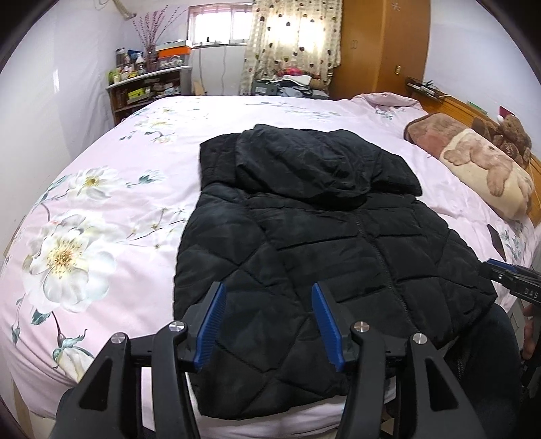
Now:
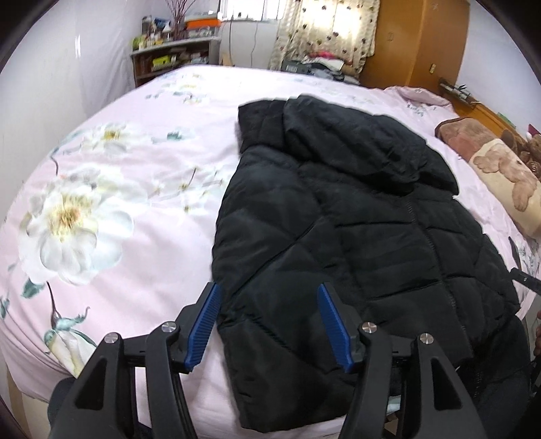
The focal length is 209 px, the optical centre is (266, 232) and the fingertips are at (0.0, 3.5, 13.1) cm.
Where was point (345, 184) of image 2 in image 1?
[291, 208]
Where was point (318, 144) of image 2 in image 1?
[266, 175]
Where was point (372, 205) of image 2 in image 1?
[315, 225]
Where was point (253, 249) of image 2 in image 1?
[202, 277]
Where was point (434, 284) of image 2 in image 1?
[380, 291]
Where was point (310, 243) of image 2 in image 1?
[252, 268]
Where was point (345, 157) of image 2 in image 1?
[291, 183]
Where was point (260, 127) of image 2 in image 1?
[215, 165]
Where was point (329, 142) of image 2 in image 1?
[277, 171]
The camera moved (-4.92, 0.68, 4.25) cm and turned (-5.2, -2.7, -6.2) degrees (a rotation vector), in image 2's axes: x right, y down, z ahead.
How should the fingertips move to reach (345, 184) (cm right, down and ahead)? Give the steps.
Match in image 1: (291, 208)
Lens distortion: too large to triangulate
Depth by eye ≈ 26.5 cm
Right of the camera ≈ 10.7 cm
Down from the camera ≈ -6.6 cm
Offset = (right, down, depth) − fingertips = (10.7, -6.6, 26.5) − (0.0, 3.5, 13.1) = (10.7, -10.1, 13.4) cm
If I closed now, would that point be between the fingertips? no
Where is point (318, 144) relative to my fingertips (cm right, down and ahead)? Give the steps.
Match in image 1: (266, 175)
Lens distortion: too large to triangulate
Depth by eye ≈ 27.6 cm
Right of the camera ≈ 7.4 cm
Down from the camera ≈ -12.7 cm
Offset = (right, down, depth) − fingertips = (7.4, -12.7, 27.6) − (0.0, 3.5, 13.1) = (7.4, -16.2, 14.5) cm
If I closed now, would that point be between the fingertips? no
